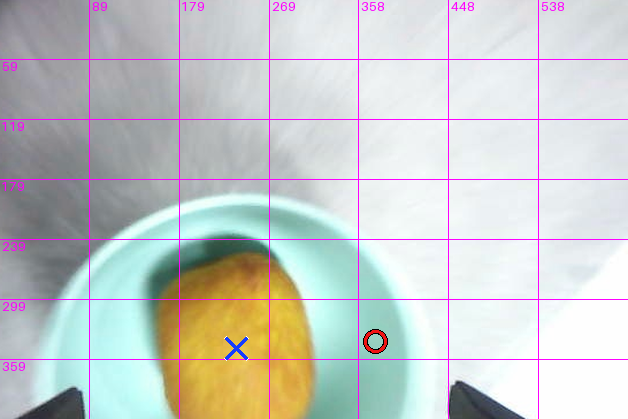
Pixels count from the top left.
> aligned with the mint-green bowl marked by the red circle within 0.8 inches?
no
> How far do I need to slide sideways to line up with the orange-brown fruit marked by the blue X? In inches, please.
0.4 inches to the left
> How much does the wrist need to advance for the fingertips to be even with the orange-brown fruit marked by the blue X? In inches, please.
approximately 1.7 inches
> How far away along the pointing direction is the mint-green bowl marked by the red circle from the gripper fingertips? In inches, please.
approximately 2.3 inches
